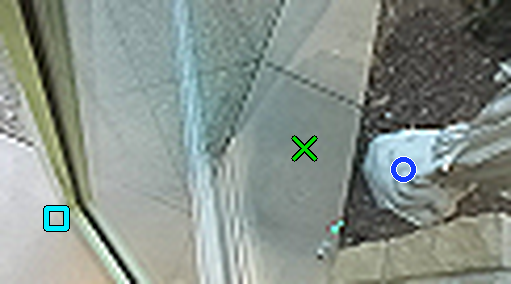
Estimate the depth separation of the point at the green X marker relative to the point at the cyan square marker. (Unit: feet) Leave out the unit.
0.7
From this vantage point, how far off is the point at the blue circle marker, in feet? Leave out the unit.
3.7
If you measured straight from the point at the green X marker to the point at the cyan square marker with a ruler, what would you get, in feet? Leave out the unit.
2.8
